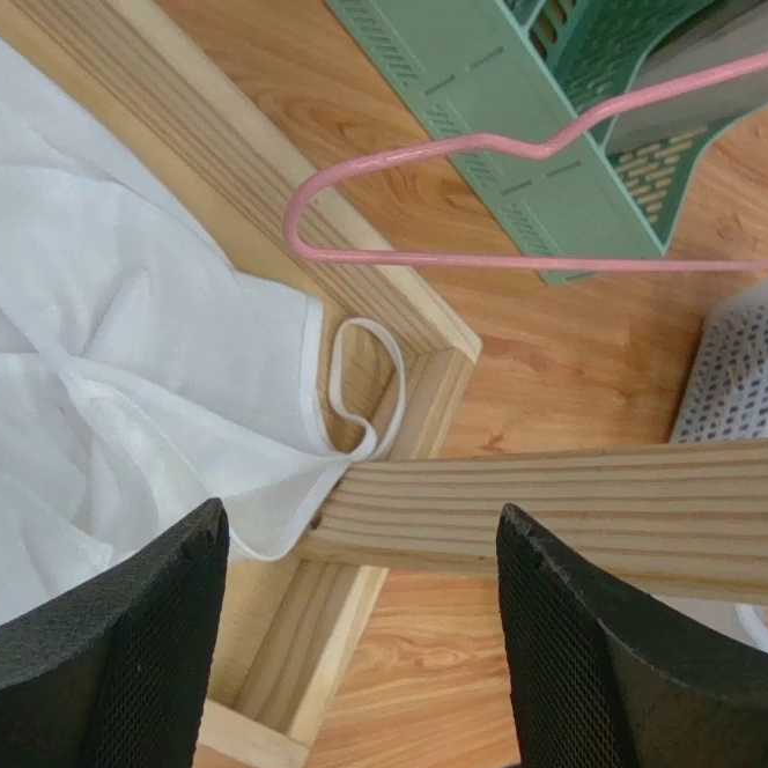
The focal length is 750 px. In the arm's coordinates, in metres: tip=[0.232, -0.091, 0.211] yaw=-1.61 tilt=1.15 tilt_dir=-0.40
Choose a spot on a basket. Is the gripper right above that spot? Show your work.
Basket: pixel (495, 65)
Spot straight below the gripper: (95, 524)
Error right in the image ≈ 0.192 m
Error up in the image ≈ 0.250 m
Image right, in the arm's axes = (cos(yaw), sin(yaw)) = (cos(-1.61), sin(-1.61)) = (-0.039, -0.999)
Image up, in the arm's axes = (-sin(yaw), cos(yaw)) = (0.999, -0.039)
Move = error right × image right + error up × image up = 0.192 × (-0.039, -0.999) + 0.250 × (0.999, -0.039) = (0.242, -0.202) m
New position = tip + move = (0.232, -0.091) + (0.242, -0.202) = (0.474, -0.293) m
Length of the move = √(0.242² + (-0.202)²) = 0.315 m
Lined up (within 0.02 m)? 0.315 ≥ 0.02, so no
